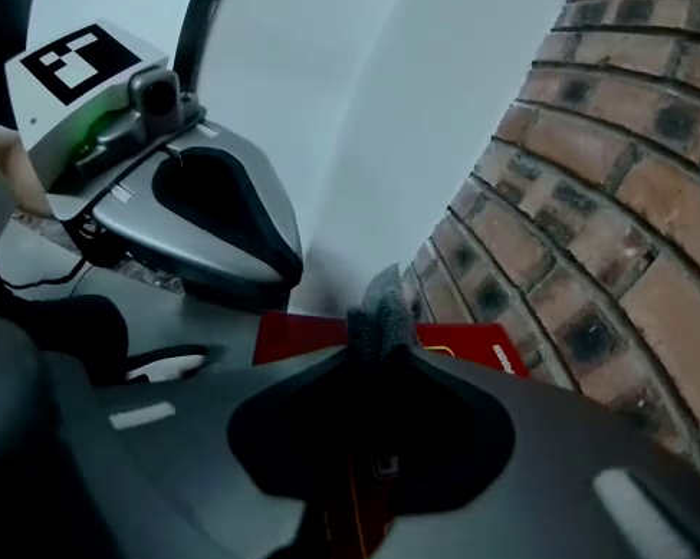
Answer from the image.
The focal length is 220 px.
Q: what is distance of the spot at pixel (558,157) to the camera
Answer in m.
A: 0.129 m
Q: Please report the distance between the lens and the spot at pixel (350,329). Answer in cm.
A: 11.3 cm
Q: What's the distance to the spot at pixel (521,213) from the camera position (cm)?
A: 17.6 cm
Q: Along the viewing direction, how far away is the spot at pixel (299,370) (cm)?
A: 8.1 cm
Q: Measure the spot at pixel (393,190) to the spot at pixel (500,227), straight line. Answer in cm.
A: 16.2 cm
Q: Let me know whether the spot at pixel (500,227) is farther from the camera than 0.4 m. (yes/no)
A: No
